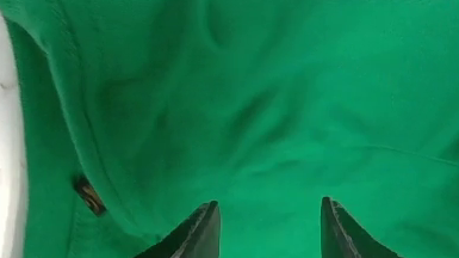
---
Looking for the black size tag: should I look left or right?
Left.
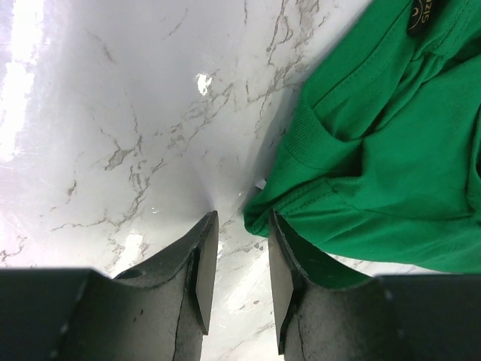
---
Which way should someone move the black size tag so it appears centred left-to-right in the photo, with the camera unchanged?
Left.
